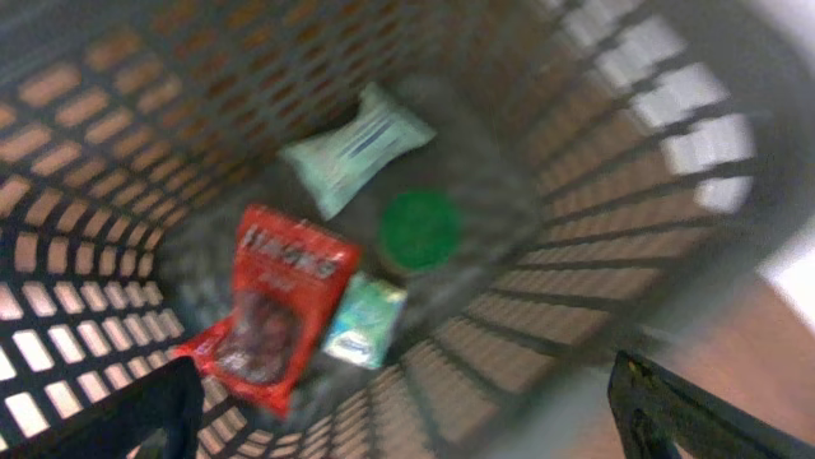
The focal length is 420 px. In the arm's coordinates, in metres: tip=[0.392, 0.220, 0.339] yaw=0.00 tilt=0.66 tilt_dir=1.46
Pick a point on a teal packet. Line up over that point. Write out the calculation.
Teal packet: pixel (358, 339)
Spot straight below the gripper: (381, 331)
Gap right in the picture ≈ -0.021 m
Gap up in the picture ≈ -0.008 m
Picture right, in the arm's axes = (cos(yaw), sin(yaw)) = (cos(0.00), sin(0.00)) = (1.000, 0.000)
Picture up, in the arm's axes = (-sin(yaw), cos(yaw)) = (0.000, 1.000)
Move = gap right · picture right + gap up · picture up = -0.021 · (1.000, 0.000) + (-0.008) · (0.000, 1.000) = (-0.021, -0.008) m
New position = tip + move = (0.392, 0.220) + (-0.021, -0.008) = (0.371, 0.212) m
Length of the move = √((-0.021)² + (-0.008)²) = 0.022 m
Lined up before moving (within 0.02 m)? 0.022 ≥ 0.02, so no
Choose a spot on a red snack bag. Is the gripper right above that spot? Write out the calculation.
Red snack bag: pixel (296, 263)
Spot straight below the gripper: (381, 331)
Gap right in the picture ≈ -0.080 m
Gap up in the picture ≈ 0.060 m
Picture right, in the arm's axes = (cos(yaw), sin(yaw)) = (cos(0.00), sin(0.00)) = (1.000, 0.000)
Picture up, in the arm's axes = (-sin(yaw), cos(yaw)) = (0.000, 1.000)
Move = gap right · picture right + gap up · picture up = -0.080 · (1.000, 0.000) + 0.060 · (0.000, 1.000) = (-0.080, 0.060) m
New position = tip + move = (0.392, 0.220) + (-0.080, 0.060) = (0.312, 0.280) m
Length of the move = √((-0.080)² + 0.060²) = 0.100 m
Lined up (within 0.02 m)? 0.100 ≥ 0.02, so no
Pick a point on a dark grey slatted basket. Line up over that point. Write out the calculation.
Dark grey slatted basket: pixel (618, 109)
Spot straight below the gripper: (381, 331)
Gap right in the picture ≈ 0.156 m
Gap up in the picture ≈ 0.153 m
Picture right, in the arm's axes = (cos(yaw), sin(yaw)) = (cos(0.00), sin(0.00)) = (1.000, 0.000)
Picture up, in the arm's axes = (-sin(yaw), cos(yaw)) = (0.000, 1.000)
Move = gap right · picture right + gap up · picture up = 0.156 · (1.000, 0.000) + 0.153 · (0.000, 1.000) = (0.156, 0.153) m
New position = tip + move = (0.392, 0.220) + (0.156, 0.153) = (0.548, 0.373) m
Length of the move = √(0.156² + 0.153²) = 0.219 m
Lined up before moving (within 0.02 m)? 0.219 ≥ 0.02, so no
